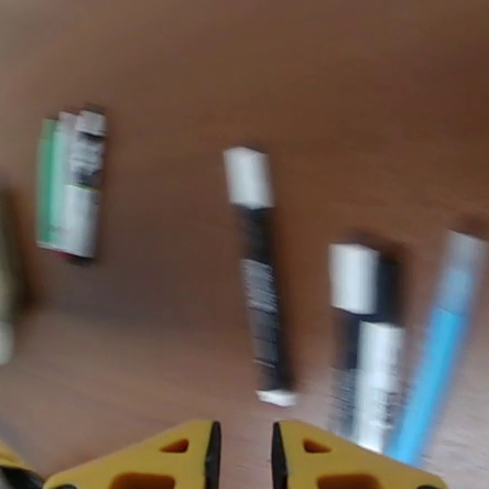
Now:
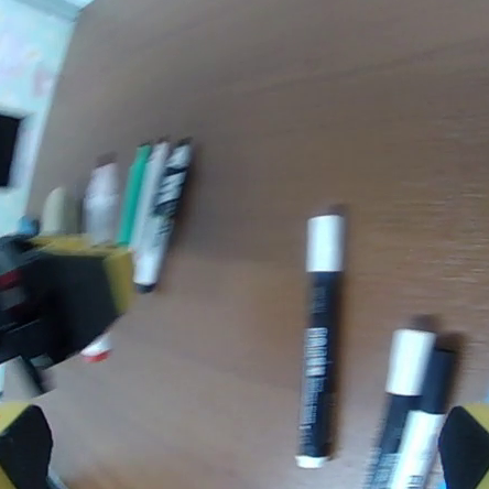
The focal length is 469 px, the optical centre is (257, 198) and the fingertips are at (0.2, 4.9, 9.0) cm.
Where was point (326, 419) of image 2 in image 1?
[280, 350]
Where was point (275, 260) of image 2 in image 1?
[205, 206]
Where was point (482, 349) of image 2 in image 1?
[424, 254]
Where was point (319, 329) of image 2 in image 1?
[258, 264]
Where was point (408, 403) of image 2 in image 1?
[359, 318]
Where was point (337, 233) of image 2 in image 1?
[260, 169]
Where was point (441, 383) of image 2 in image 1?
[389, 293]
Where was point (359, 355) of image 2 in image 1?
[302, 281]
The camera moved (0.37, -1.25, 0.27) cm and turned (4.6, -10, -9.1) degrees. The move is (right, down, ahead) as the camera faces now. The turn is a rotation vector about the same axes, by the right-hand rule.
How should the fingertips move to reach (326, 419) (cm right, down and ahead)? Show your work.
Same point in image 1: (280, 350)
Lens distortion: too large to triangulate
Depth ≈ 23.3 cm
Right of the camera ≈ 3.8 cm
Down from the camera ≈ 12.1 cm
Offset = (right, down, depth) − fingertips = (3.8, 12.1, 23.3) − (0.2, 4.9, 9.0) = (3.6, 7.2, 14.3) cm
Between the fingers? no
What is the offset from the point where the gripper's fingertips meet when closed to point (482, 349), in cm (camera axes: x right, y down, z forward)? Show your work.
Same point in image 1: (424, 254)
Lens distortion: too large to triangulate
Depth ≈ 19.3 cm
Right of the camera ≈ 10.7 cm
Down from the camera ≈ 7.2 cm
Offset = (right, down, depth) − fingertips = (10.7, 7.2, 19.3) − (0.2, 4.9, 9.0) = (10.5, 2.3, 10.3) cm
Between the fingers? no
